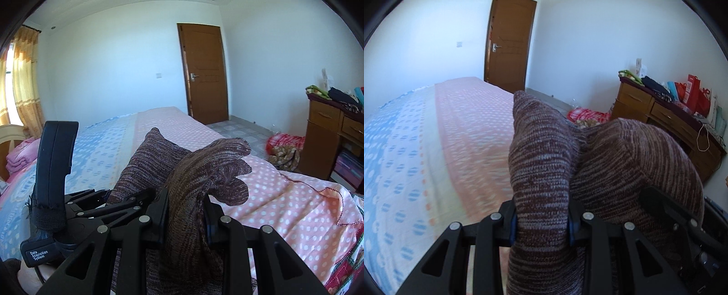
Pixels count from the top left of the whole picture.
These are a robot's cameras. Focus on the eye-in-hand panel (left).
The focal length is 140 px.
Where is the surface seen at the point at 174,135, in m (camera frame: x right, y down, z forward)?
(-0.042, -0.098, 0.651)

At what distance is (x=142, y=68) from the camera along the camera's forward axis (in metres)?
1.907

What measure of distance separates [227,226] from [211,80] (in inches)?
106.75

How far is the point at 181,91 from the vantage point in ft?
7.479

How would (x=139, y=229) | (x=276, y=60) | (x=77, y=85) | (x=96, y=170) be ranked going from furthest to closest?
(x=77, y=85) > (x=276, y=60) > (x=96, y=170) > (x=139, y=229)

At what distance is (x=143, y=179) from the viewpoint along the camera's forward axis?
155 millimetres

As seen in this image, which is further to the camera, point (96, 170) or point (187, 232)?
point (96, 170)

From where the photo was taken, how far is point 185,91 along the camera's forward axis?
2309mm

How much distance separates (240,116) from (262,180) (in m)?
2.497

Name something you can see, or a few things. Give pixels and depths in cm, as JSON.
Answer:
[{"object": "shut brown door", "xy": [203, 77], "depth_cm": 222.6}]

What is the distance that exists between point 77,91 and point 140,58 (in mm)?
1223

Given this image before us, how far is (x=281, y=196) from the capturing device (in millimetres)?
236

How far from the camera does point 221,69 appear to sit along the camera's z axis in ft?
7.410

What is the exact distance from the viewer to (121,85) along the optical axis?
192.7 cm

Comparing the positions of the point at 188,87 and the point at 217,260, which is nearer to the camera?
the point at 217,260

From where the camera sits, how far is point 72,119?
72.02 inches

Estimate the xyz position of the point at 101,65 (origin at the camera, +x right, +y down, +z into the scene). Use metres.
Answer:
(-1.353, -1.507, 1.648)

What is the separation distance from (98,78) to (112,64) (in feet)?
1.046
